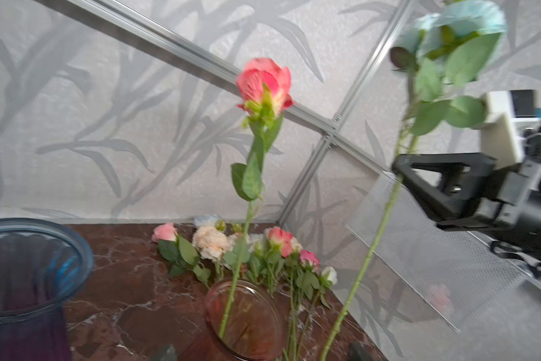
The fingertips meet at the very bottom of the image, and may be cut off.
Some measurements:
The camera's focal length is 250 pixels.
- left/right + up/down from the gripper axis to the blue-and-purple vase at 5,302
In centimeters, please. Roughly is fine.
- Go 24 cm left and 8 cm down.
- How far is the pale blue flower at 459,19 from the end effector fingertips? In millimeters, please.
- Distance is 357 mm.
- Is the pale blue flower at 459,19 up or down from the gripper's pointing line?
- The gripper should go up.
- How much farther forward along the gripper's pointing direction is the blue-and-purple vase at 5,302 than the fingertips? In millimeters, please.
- About 110 mm.
